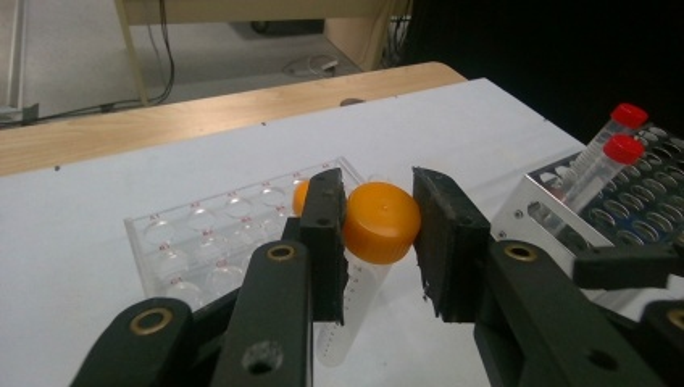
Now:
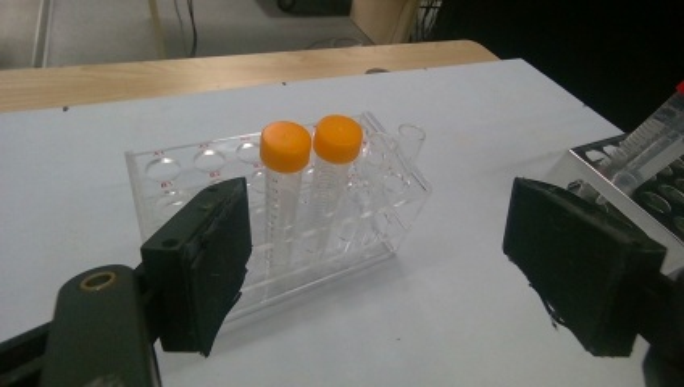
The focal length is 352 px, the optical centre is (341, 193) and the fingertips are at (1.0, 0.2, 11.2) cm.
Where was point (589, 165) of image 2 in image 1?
[542, 187]
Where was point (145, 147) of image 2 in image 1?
[140, 207]
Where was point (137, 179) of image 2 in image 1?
[137, 244]
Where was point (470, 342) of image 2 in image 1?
[449, 360]
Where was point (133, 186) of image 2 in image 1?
[133, 250]
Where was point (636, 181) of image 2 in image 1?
[583, 199]
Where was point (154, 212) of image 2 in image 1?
[154, 272]
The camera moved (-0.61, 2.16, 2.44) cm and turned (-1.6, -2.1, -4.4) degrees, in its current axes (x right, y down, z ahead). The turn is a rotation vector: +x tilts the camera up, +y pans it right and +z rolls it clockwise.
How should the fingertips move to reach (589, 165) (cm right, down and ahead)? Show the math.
Match in image 1: (542, 187)
Lens distortion: small
With the camera's turn undone = (542, 187) rotated by (1.6, 2.1, 4.4) degrees = (560, 193)
Parallax in x = 560 - 589 = -29 px
Pixels from centre = 560 - 341 = 219 px
Depth = (focal length * move right - pixels from centre * move ahead) / parallax = (352 * (-0.61) - 219 * 2.44) / (-29) = (-214.72 - 534.36) / (-29) = -749.08 / (-29) = 25.8 cm
Right of the camera ~ 18.4 cm
Down from the camera ~ -2.1 cm
Offset = (right, down, depth) - fingertips = (18.4, -2.1, 25.8) - (1.0, 0.2, 11.2) = (17.4, -2.3, 14.6) cm
Is that point where the fingertips would close? no
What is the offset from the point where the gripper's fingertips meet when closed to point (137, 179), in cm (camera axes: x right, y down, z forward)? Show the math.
Match in image 1: (137, 244)
Lens distortion: small
With the camera's turn undone = (137, 244) rotated by (1.6, 2.1, 4.4) degrees = (152, 218)
Parallax in y = 218 - 179 = 39 px
Pixels from centre = 218 - 193 = 25 px
Depth = (focal length * move down - pixels from centre * move ahead) / parallax = (352 * 2.16 - 25 * 2.44) / 39 = (760.32 - 61) / 39 = 699.32 / 39 = 17.9 cm
Right of the camera = (x - centre x) * depth / focal length = (137 - 341) * 17.9 / 352 = -10.4 cm
Down from the camera = (y - centre y) * depth / focal length = (179 - 193) * 17.9 / 352 = -0.7 cm
Offset = (right, down, depth) - fingertips = (-10.4, -0.7, 17.9) - (1.0, 0.2, 11.2) = (-11.4, -0.9, 6.7) cm
Is that point where the fingertips would close? no
